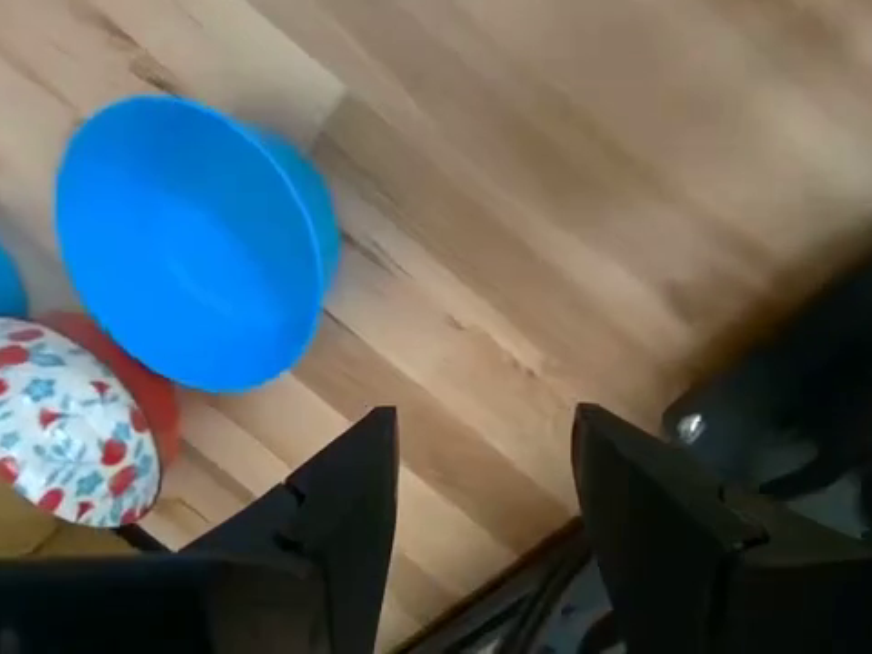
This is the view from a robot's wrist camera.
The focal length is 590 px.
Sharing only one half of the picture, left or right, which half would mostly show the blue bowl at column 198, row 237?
Left.
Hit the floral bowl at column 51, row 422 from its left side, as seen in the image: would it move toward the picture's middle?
Yes.
